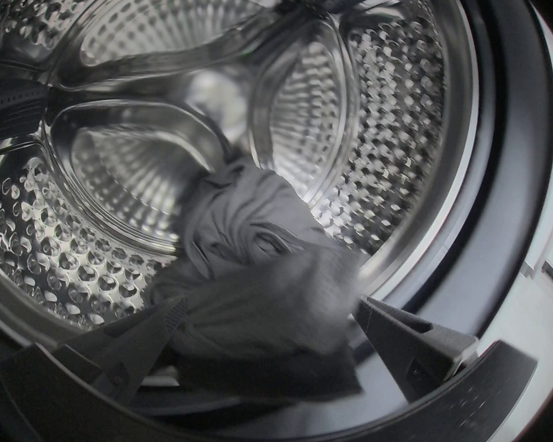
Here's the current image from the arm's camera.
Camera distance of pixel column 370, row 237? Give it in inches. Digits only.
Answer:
9.3
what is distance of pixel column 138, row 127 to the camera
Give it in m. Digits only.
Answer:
0.152
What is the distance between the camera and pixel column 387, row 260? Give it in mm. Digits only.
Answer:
128
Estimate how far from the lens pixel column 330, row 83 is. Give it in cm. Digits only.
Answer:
24.0
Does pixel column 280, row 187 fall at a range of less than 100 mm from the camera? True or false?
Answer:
False
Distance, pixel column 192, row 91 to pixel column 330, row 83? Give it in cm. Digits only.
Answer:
23.5
